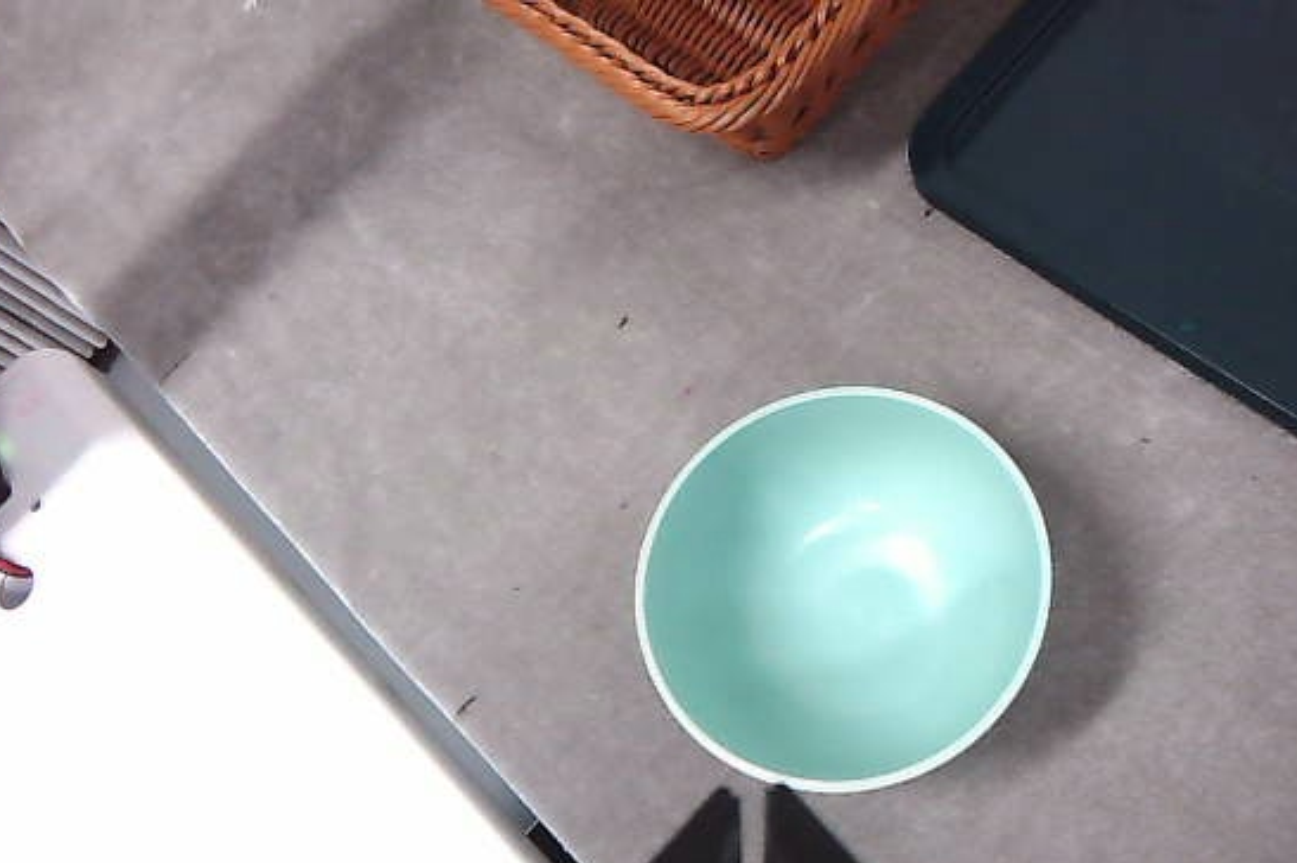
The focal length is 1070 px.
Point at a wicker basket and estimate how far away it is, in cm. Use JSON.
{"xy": [757, 84], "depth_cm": 35.5}
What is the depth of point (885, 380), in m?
0.380
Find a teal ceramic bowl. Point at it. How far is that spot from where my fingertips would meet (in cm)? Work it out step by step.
Where the fingertips would meet: at (755, 822), depth ≈ 12.3 cm
Teal ceramic bowl: at (840, 603), depth ≈ 35.5 cm
Forward = object depth − fingertip depth = 35.5 − 12.3 = 23.2 cm
Right of the fingertips ≈ 3.0 cm
Down from the fingertips ≈ -1.7 cm
Straight-line distance = √(forward² + right² + down²) = √(23.2² + 3.0² + (-1.7)²) = 23.5 cm
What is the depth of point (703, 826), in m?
0.110
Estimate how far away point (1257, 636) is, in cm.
32.0
